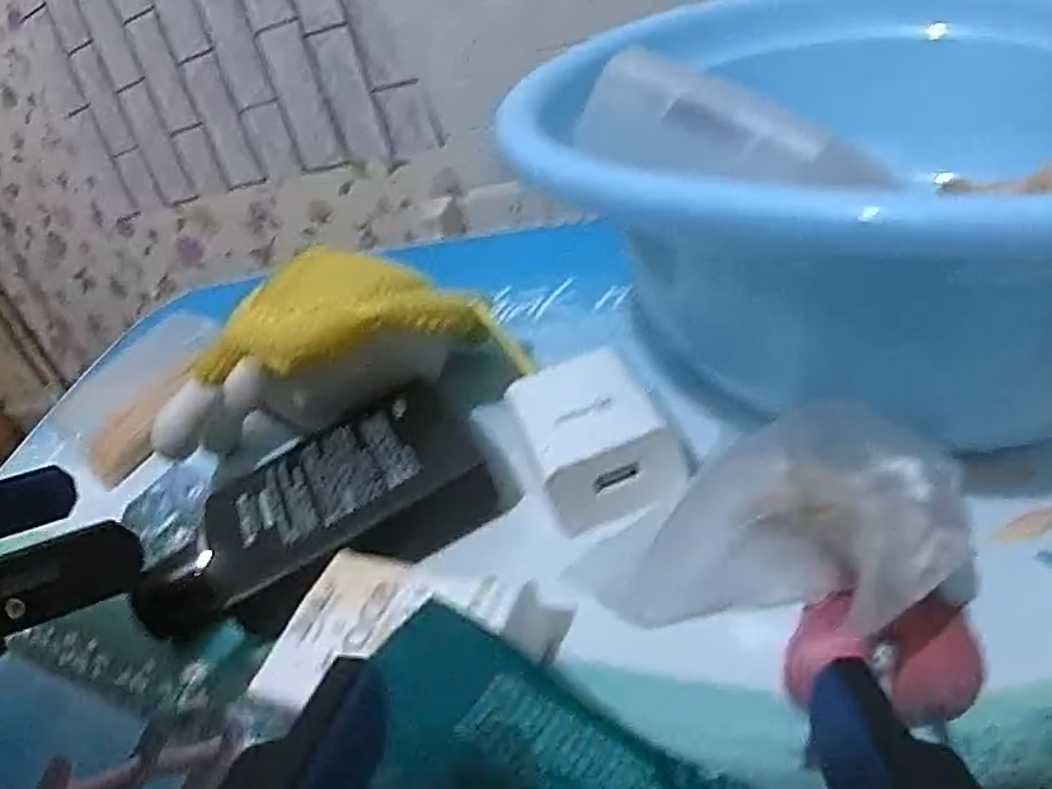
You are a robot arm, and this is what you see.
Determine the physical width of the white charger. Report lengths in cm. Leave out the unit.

3.5

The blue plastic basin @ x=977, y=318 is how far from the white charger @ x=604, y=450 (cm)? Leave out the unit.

9.7

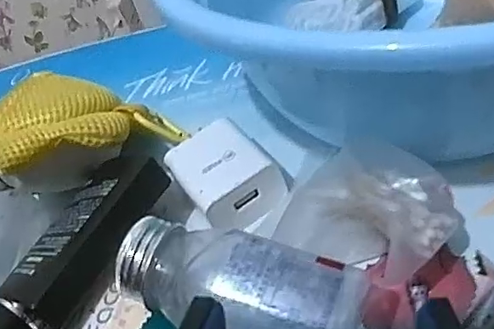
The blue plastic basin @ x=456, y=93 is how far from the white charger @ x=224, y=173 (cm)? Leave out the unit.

10.2

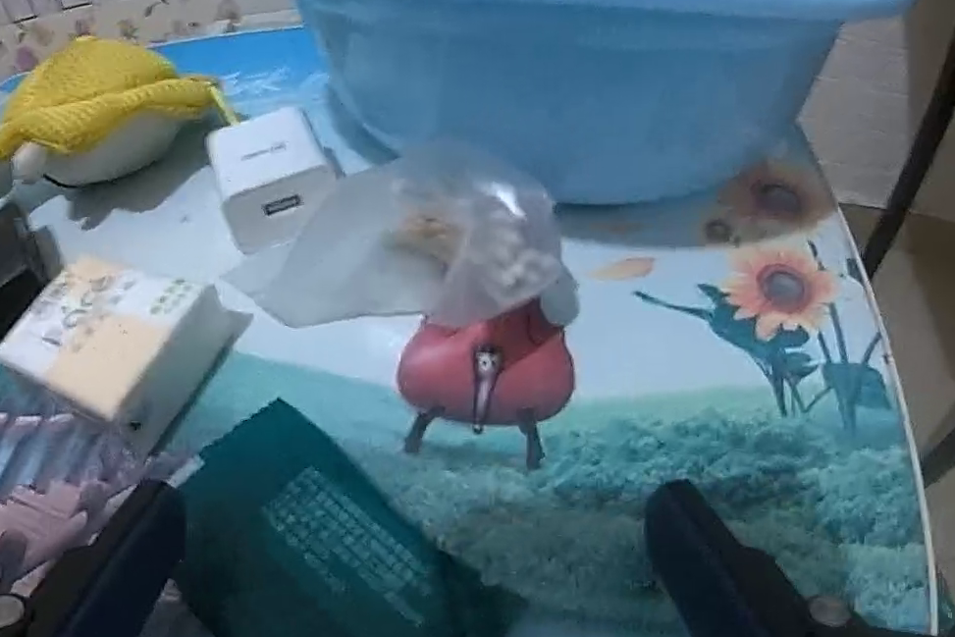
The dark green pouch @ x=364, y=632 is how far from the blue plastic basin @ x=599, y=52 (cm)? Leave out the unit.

13.6

